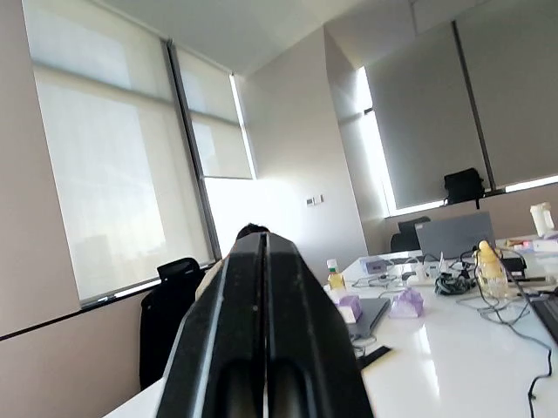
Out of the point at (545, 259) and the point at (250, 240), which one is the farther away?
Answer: point at (545, 259)
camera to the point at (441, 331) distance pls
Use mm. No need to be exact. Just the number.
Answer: 752
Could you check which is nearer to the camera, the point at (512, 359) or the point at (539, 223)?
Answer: point at (512, 359)
